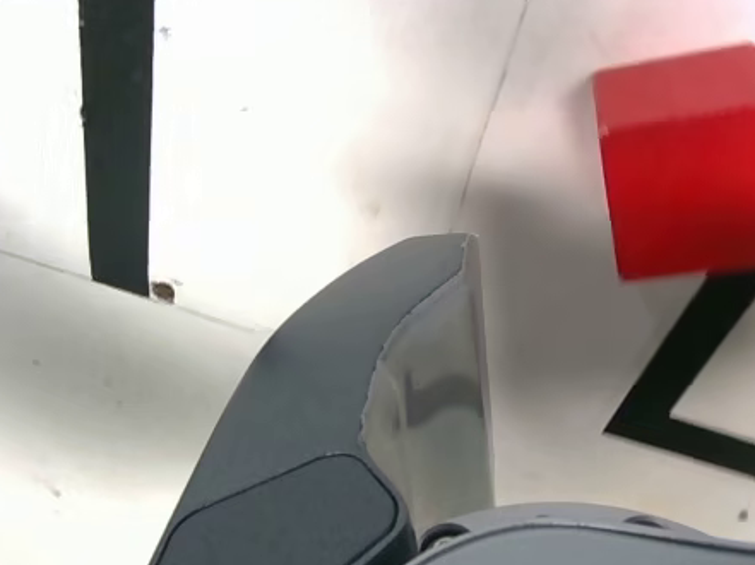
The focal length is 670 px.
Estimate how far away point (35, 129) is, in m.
0.197
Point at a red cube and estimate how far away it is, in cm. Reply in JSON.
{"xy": [697, 127], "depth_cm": 13.8}
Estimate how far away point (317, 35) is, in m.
0.173
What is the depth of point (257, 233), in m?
0.211
